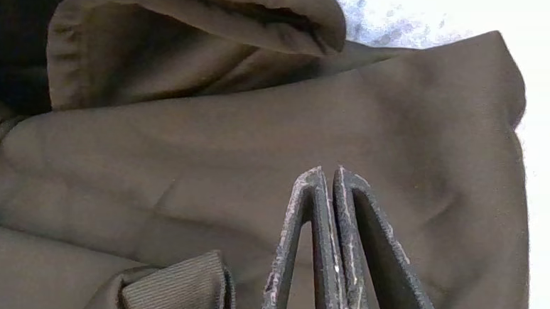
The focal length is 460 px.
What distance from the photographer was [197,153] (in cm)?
26.4

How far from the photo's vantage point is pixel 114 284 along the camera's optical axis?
0.777 feet

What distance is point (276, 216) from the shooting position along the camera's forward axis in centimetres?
24.9

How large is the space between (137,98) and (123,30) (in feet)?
0.132

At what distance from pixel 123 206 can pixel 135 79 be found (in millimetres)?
78

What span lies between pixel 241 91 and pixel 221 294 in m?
0.119

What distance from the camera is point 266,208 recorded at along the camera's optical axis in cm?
25.1

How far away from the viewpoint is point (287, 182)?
25.4 cm

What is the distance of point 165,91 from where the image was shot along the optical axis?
281mm

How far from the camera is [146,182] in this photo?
0.266 m

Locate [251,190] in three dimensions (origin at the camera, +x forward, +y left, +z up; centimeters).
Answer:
(25.4, 1.3, -2.0)

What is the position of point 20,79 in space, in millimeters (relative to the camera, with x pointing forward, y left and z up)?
(297, 162, 47)

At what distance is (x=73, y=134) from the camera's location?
274mm

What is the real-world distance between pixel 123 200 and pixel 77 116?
0.192 feet

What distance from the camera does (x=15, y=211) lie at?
27.1 centimetres

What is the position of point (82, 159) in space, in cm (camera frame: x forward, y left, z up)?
(27.2, 11.4, -0.3)

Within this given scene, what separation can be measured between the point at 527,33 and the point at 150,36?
22.0cm

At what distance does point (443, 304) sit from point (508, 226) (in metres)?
0.051
